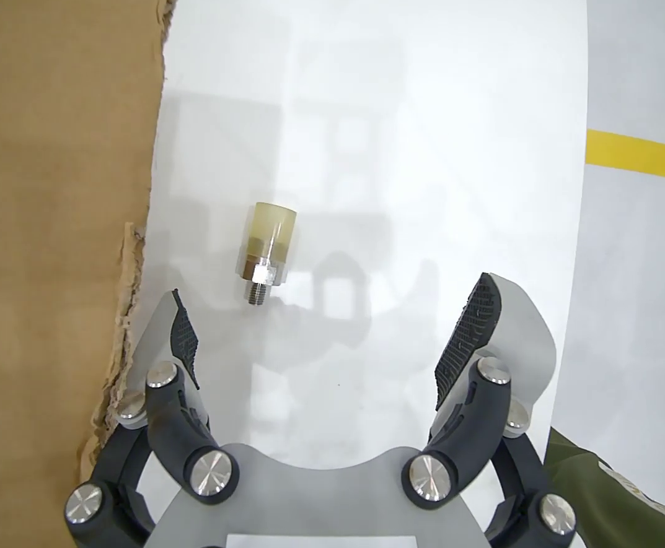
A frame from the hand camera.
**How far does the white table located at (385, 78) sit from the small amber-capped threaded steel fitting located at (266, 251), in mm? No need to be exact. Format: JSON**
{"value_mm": 136}

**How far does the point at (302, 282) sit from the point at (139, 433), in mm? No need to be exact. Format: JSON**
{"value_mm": 122}

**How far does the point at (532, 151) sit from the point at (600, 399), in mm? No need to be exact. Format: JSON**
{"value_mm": 1015}

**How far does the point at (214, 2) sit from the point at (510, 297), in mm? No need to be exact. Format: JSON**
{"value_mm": 244}

